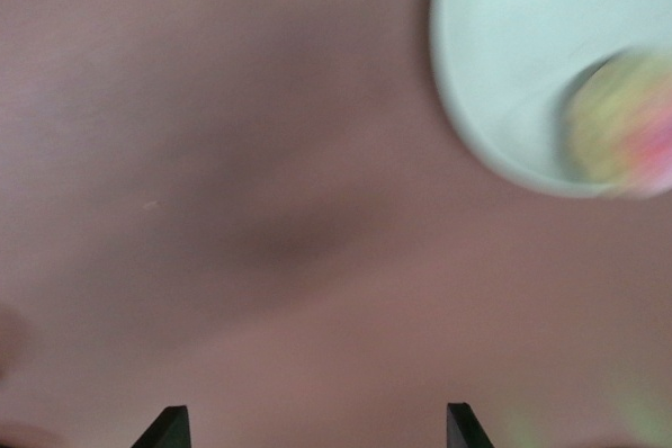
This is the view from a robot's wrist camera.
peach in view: yes
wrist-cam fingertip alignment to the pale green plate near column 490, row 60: right by 95 millimetres / up by 160 millimetres
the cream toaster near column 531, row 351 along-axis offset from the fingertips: not found
